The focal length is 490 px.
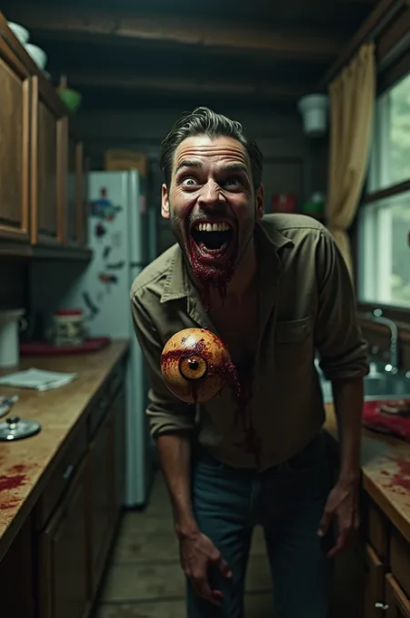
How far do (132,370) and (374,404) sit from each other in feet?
4.16

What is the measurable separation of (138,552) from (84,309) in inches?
42.5

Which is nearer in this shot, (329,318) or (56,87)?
(329,318)

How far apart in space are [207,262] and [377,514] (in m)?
0.71

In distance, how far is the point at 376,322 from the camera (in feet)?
5.66

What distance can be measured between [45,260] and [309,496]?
1.90m

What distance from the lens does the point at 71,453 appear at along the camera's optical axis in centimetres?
122

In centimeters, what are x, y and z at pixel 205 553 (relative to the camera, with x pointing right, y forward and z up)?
(0, 84, -42)

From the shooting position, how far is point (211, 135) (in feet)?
1.26

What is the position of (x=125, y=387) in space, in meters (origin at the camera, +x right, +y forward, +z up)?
(-0.37, 2.24, -0.36)

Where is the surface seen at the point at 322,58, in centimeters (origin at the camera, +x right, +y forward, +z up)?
(23, 93, 48)

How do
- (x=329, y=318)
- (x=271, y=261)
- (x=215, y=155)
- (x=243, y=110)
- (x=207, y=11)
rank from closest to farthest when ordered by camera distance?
(x=215, y=155)
(x=243, y=110)
(x=271, y=261)
(x=329, y=318)
(x=207, y=11)

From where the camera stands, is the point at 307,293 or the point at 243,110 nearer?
the point at 243,110

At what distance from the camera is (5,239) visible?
1.35 meters

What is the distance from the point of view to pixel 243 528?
890 millimetres

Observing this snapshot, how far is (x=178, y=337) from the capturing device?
36 centimetres

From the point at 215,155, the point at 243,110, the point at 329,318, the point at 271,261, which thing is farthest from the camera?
the point at 329,318

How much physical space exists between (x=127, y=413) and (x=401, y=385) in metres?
1.19

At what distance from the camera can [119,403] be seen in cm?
207

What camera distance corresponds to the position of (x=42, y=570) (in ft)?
3.13

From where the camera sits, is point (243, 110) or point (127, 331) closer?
point (243, 110)

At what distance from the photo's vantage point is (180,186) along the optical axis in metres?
0.38

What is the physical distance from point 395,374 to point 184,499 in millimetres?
1092
